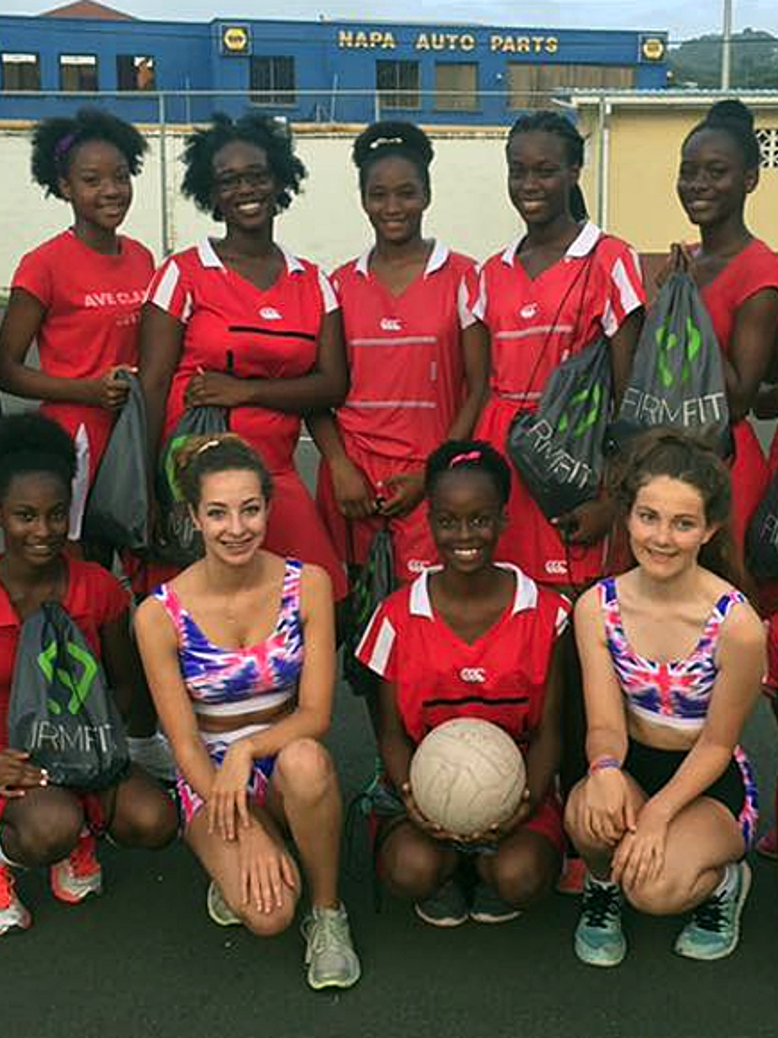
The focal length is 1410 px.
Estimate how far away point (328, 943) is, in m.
3.467
